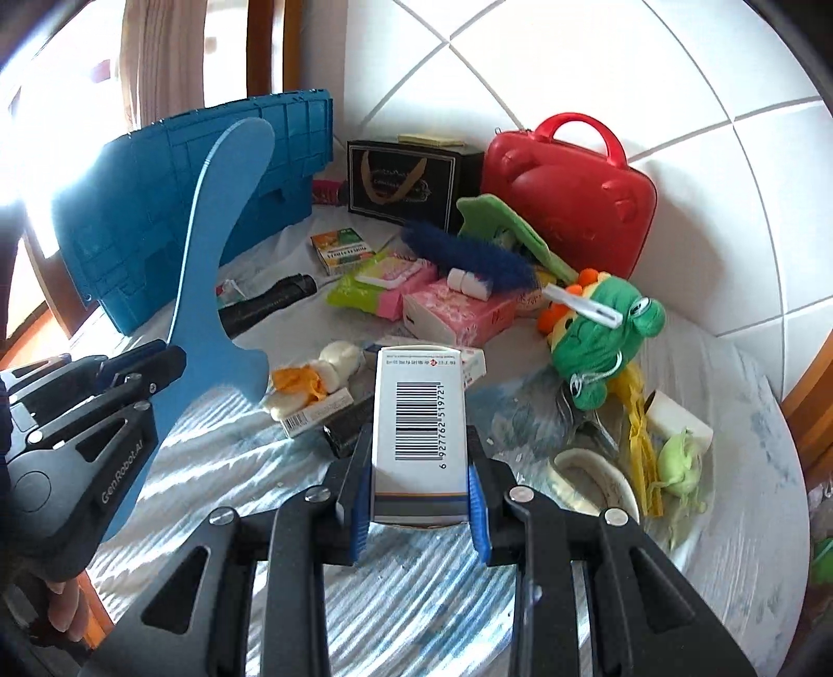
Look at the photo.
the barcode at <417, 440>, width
About 15 millimeters.

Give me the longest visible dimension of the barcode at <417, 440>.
26 millimeters end to end.

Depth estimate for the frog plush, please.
The frog plush sits about 267 millimeters away.

